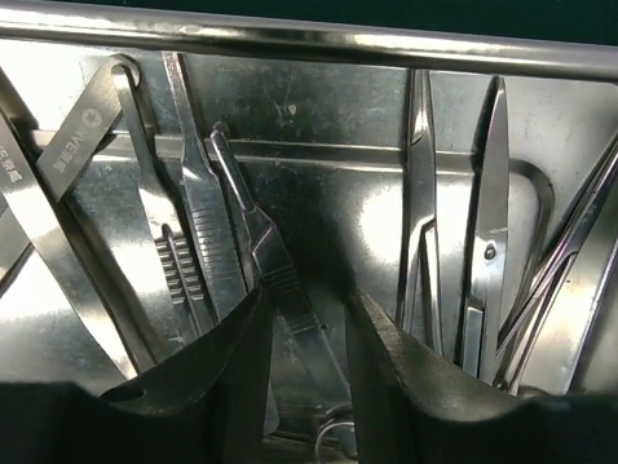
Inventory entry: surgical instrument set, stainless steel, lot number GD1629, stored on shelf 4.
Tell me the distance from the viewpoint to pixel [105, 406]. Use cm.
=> It's about 3.9 cm away.
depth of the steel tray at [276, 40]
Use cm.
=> Close to 8.5 cm.
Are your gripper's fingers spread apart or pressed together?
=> They are spread apart, with a gap between them.
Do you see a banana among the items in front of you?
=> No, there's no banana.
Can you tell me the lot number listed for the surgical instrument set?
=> It's GD1629.
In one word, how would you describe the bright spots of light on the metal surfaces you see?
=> Reflections
